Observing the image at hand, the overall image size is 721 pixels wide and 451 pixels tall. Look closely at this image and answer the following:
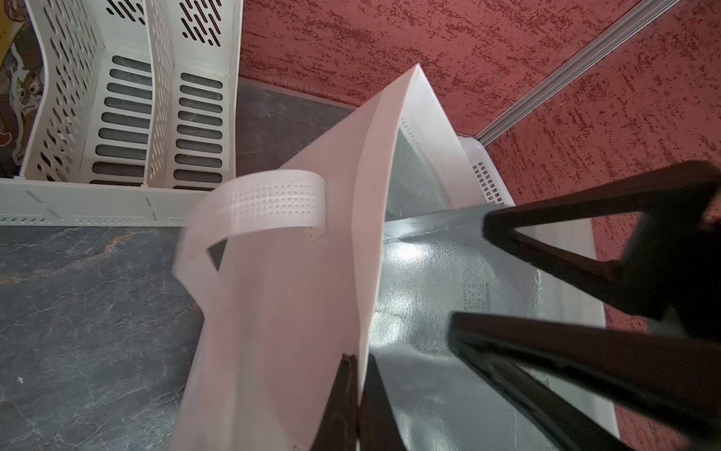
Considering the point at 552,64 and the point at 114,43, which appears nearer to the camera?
the point at 114,43

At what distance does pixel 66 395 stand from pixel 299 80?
0.524 meters

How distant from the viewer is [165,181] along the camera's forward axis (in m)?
0.332

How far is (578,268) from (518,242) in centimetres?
3.0

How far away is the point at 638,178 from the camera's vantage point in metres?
0.108

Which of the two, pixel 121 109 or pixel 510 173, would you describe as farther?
pixel 510 173

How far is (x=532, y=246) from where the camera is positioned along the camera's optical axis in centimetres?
12.8

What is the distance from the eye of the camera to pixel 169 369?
0.274m

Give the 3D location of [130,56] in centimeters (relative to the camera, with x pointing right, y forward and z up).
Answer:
(-32.9, 36.7, 22.8)

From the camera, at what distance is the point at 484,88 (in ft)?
2.069

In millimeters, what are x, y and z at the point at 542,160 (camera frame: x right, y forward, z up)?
(496, 676, 158)

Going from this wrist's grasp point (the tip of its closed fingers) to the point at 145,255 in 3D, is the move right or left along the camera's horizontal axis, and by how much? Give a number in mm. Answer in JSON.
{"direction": "left", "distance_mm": 252}

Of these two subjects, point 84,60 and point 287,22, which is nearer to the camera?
point 84,60

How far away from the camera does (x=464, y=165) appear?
6.09 inches

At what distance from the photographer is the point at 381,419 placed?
0.065m

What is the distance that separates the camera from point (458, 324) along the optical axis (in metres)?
0.085

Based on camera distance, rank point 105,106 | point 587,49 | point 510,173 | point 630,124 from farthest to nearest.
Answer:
point 510,173 > point 587,49 > point 630,124 > point 105,106

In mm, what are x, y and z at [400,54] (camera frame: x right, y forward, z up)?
(84, 498, 312)

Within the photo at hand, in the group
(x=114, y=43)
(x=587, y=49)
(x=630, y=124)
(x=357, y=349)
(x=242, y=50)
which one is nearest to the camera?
(x=357, y=349)

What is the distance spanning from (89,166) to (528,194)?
35.36 inches

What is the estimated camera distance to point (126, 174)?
1.041 feet

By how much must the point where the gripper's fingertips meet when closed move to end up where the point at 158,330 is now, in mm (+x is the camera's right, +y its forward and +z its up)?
(-222, 186, -61)

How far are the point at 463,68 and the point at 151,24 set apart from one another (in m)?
0.554

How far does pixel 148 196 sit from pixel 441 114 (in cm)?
28.3

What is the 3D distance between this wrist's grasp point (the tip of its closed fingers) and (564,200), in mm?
116

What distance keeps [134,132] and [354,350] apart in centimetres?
41.8

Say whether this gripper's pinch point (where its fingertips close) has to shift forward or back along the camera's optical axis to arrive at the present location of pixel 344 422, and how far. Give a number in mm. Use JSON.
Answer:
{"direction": "back", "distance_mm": 31}
